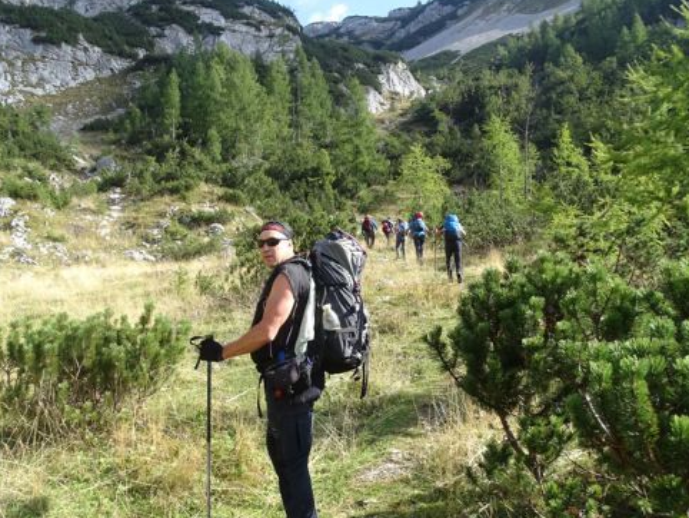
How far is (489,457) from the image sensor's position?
9.48 feet

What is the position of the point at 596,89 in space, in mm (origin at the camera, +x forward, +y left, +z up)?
(54362, -25076, 16978)

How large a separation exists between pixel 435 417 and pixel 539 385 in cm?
224

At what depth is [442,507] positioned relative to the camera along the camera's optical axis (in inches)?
132

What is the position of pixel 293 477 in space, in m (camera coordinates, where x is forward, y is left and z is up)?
(2.86, 0.28, -1.17)

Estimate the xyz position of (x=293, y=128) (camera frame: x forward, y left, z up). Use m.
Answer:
(55.36, 5.43, 13.86)

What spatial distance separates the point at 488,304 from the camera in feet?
10.1

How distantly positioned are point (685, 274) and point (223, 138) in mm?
42993

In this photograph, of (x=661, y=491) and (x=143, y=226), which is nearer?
(x=661, y=491)

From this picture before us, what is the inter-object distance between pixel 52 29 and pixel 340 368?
214 ft

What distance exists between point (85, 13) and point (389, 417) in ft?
277

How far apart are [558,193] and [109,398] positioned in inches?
509

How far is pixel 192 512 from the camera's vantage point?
348cm

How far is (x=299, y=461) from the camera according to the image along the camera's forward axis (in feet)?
9.39

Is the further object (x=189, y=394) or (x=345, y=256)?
(x=189, y=394)

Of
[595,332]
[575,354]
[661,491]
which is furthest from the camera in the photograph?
[595,332]

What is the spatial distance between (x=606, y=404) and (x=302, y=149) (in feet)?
134

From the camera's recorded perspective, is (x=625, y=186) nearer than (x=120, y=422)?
No

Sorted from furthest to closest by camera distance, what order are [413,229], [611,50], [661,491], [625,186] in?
[611,50] → [413,229] → [625,186] → [661,491]

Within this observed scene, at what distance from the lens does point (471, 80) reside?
2594 inches

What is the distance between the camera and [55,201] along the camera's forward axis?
875 inches

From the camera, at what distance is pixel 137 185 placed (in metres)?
27.3

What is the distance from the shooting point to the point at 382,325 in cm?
811
